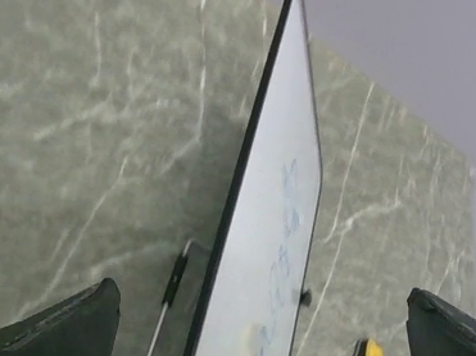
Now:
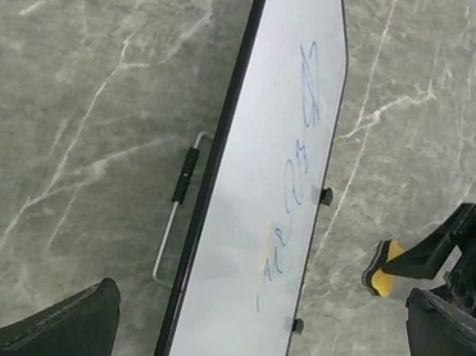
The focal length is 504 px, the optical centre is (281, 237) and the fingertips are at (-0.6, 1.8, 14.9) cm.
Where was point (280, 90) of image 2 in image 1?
[266, 203]
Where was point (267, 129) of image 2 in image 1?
[256, 238]
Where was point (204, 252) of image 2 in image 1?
[203, 346]
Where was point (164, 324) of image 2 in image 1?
out of view
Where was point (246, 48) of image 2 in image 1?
[244, 155]
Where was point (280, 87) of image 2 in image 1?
[266, 201]
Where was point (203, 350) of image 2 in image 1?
out of view
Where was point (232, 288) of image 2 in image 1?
out of view
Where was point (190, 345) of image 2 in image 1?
out of view
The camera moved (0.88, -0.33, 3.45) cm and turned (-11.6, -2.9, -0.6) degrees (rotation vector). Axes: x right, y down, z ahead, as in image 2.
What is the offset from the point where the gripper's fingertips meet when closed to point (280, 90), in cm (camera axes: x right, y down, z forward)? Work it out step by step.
In image 1: (266, 203)
Lens distortion: small
Corrected for the turn = (266, 203) rotated by (11.6, 2.9, 0.6) degrees = (292, 98)
Shift in x = 292 - 280 = 12 px
Pixels from centre = 292 - 281 = 11 px
Depth = (focal length × move right - pixels from centre × move ahead) / shift = (504 × 0.88 - 11 × 3.45) / 12 = (443.52 - 37.95) / 12 = 405.57 / 12 = 33.8 cm
Right of the camera = (x - centre x) × depth / focal length = (280 - 281) × 33.8 / 504 = -0.1 cm
Down from the camera = (y - centre y) × depth / focal length = (90 - 237) × 33.8 / 504 = -9.9 cm
From the fingertips = (right, down, depth) - fingertips = (-0.1, -9.9, 33.8) - (-0.6, 1.8, 14.9) = (0.5, -11.7, 18.9) cm
If I closed now, would that point be between the fingertips? no
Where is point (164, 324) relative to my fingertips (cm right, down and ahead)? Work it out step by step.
In image 1: out of view, so can't triangulate
Estimated depth ≈ 23.1 cm
Right of the camera = (x - centre x) × depth / focal length = (164 - 281) × 23.1 / 504 = -5.4 cm
Down from the camera = (y - centre y) × depth / focal length = (324 - 237) × 23.1 / 504 = 4.0 cm
From the fingertips = (right, down, depth) - fingertips = (-5.4, 4.0, 23.1) - (-0.6, 1.8, 14.9) = (-4.8, 2.2, 8.2) cm
If I closed now, would that point be between the fingertips? no
